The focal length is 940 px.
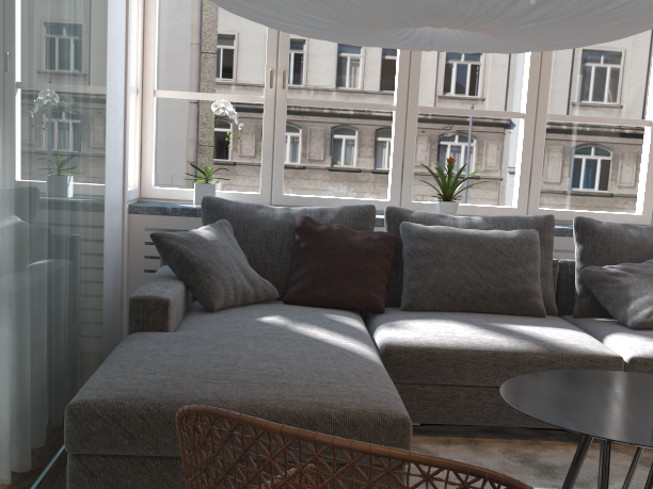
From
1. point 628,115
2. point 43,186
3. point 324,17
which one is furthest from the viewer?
point 628,115

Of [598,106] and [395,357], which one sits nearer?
[395,357]

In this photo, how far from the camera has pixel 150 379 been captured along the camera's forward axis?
2754 millimetres

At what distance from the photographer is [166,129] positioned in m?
61.6

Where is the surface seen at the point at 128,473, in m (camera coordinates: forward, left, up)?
(2.60, 0.55, -0.64)

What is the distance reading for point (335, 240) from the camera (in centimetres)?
429

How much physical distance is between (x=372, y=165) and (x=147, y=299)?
5649cm

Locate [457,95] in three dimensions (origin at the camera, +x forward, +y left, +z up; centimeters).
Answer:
(5793, -793, 900)

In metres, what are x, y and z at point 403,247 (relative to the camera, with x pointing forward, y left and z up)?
(4.33, -0.35, -0.02)

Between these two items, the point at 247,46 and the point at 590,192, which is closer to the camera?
the point at 590,192

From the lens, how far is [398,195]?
5057 millimetres

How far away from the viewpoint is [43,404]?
3.09 m

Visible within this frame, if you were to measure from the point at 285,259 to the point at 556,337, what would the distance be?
1.28 metres

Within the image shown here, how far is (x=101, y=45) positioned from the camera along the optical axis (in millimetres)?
3882

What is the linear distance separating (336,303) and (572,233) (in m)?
1.41

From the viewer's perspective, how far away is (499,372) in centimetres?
361

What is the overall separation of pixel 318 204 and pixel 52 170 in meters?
2.10

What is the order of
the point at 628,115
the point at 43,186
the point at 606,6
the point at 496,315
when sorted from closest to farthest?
the point at 606,6 < the point at 43,186 < the point at 496,315 < the point at 628,115

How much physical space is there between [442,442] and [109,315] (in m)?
1.62

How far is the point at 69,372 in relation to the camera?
348 centimetres

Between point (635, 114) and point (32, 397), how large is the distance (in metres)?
52.9

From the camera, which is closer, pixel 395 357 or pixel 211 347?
pixel 211 347

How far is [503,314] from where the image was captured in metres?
4.24
